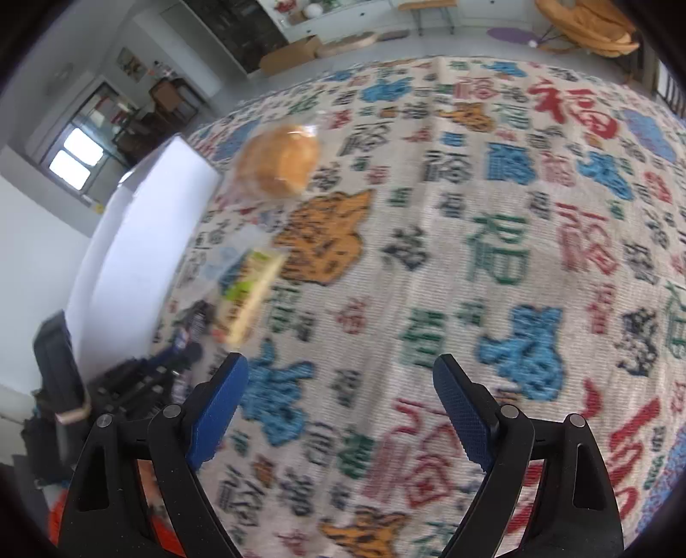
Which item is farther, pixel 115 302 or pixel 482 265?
pixel 115 302

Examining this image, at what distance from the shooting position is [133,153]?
10.522 ft

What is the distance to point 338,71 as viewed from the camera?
344 mm

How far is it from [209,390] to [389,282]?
12.6cm

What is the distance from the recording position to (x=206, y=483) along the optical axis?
16.6cm

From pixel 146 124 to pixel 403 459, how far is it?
15.939 feet

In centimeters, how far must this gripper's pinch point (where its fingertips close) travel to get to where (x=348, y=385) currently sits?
3.7

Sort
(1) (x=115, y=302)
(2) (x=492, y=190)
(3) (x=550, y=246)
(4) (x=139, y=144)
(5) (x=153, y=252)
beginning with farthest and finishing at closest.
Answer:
1. (4) (x=139, y=144)
2. (5) (x=153, y=252)
3. (1) (x=115, y=302)
4. (2) (x=492, y=190)
5. (3) (x=550, y=246)

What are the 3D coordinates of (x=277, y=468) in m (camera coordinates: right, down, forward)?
(-0.043, 0.129, 0.149)

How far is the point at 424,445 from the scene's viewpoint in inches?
4.80

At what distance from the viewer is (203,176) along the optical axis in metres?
0.315

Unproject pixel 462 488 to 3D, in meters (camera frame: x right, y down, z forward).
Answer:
(0.068, 0.112, 0.101)

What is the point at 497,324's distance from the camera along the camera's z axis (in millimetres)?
130

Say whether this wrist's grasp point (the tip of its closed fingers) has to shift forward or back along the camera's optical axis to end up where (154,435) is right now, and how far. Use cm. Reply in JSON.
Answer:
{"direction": "back", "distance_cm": 7.7}

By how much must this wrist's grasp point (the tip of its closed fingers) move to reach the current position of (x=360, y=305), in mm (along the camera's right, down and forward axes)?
(13, -23, 43)

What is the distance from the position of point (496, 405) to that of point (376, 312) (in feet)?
0.338

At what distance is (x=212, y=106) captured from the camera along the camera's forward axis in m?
2.689

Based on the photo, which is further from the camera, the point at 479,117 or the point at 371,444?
the point at 479,117

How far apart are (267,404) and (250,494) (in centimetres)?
8.1

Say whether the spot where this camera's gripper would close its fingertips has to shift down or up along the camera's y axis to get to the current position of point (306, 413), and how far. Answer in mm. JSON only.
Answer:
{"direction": "down", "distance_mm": 48}

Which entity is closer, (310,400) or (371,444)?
(371,444)

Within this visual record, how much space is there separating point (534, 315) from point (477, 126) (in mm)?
174

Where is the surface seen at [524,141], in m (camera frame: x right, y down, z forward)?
(0.158, -0.122, 0.160)

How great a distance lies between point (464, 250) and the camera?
0.509ft

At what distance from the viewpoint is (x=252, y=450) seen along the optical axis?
0.163 m

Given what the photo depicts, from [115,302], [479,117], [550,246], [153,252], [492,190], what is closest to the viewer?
[550,246]

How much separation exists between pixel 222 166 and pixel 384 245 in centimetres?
31.7
